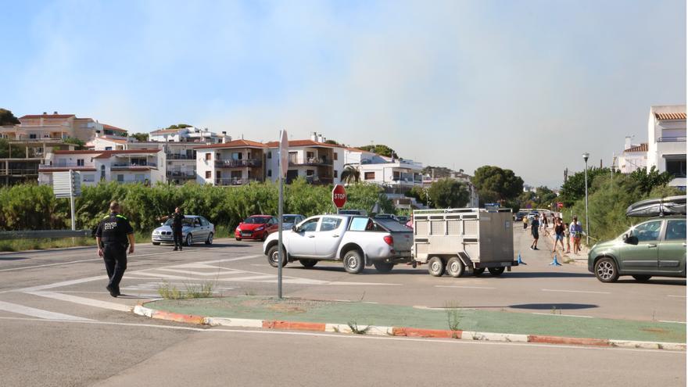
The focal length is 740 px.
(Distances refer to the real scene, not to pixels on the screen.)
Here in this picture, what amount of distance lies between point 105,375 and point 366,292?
9.53 meters

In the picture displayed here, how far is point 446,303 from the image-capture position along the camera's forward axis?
1386 centimetres

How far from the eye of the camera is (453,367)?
8.00 m

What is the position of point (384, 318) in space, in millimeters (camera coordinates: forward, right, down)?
(11359, 618, 1921)

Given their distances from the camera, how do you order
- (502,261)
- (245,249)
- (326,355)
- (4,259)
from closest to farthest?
1. (326,355)
2. (502,261)
3. (4,259)
4. (245,249)

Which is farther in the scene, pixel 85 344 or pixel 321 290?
pixel 321 290

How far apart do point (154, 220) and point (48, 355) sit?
44778mm

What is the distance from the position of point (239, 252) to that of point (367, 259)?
39.7ft

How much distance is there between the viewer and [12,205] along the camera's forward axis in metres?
46.8

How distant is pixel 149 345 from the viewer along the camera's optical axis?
9438 mm

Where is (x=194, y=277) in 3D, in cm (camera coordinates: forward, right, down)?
(2027, -410, 229)

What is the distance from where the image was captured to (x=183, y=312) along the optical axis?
472 inches

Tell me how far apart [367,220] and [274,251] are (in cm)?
367

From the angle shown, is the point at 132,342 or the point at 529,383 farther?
the point at 132,342

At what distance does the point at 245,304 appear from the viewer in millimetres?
12984

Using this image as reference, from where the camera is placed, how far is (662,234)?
61.3 ft

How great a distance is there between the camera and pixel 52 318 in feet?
38.5

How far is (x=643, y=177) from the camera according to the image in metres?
53.7

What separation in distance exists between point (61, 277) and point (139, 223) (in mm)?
33526

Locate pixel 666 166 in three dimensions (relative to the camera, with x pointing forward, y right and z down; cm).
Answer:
(6256, 2727, -231)

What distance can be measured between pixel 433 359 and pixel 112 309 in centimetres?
685

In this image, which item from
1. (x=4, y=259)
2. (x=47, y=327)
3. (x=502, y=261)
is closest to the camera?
(x=47, y=327)

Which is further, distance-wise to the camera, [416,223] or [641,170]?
[641,170]
